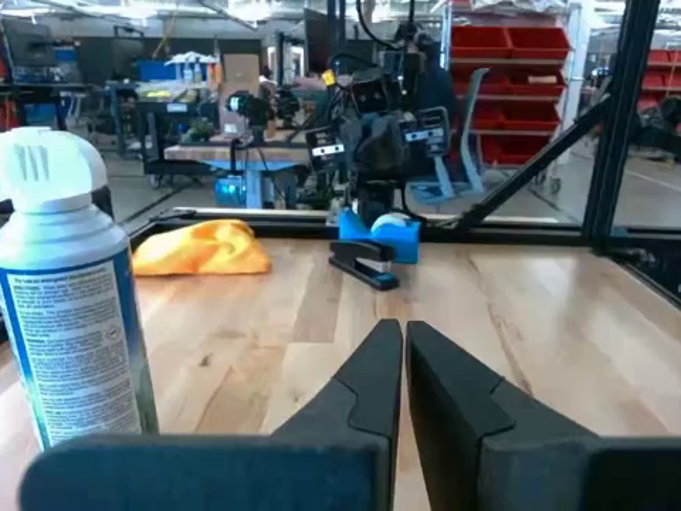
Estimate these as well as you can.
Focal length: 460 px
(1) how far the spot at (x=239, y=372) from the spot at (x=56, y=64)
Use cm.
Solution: 508.7 cm
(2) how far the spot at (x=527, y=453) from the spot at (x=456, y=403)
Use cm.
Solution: 2.2 cm
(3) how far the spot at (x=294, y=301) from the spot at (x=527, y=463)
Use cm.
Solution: 51.2 cm
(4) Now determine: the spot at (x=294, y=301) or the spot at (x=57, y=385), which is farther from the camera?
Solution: the spot at (x=294, y=301)
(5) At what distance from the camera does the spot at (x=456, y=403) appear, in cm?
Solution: 6.7 cm
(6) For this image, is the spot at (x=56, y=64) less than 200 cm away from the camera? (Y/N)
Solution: N
